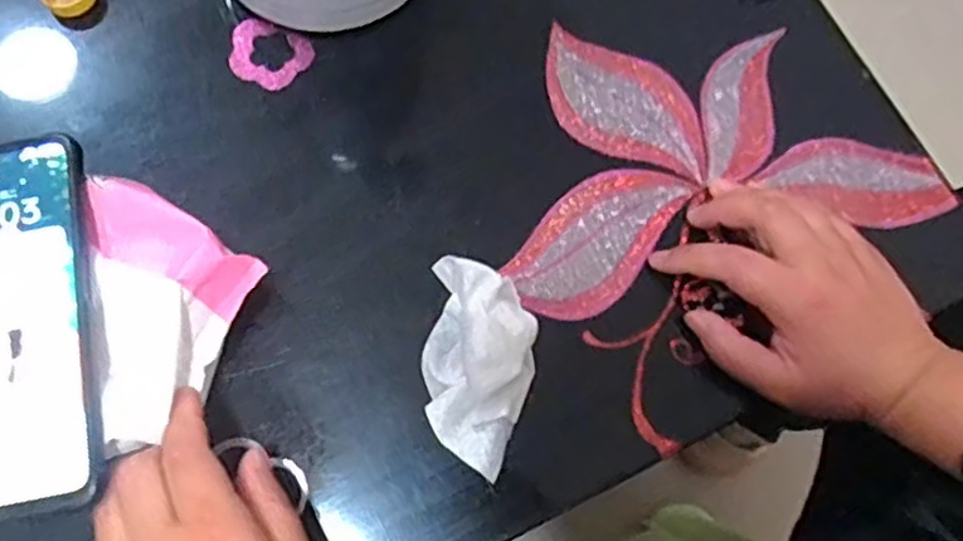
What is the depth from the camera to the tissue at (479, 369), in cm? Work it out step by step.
Edges: (490, 266), (463, 463)
Real size across the view ≈ 9.6 cm
Size in the image = sqrt((490 - 463)^2 + (463 - 266)^2) = 199 px
Focal length ≈ 770 px
Distance from the camera = focal length * real size / size in the image = 770 * 9.6 / 199 = 37.1 cm
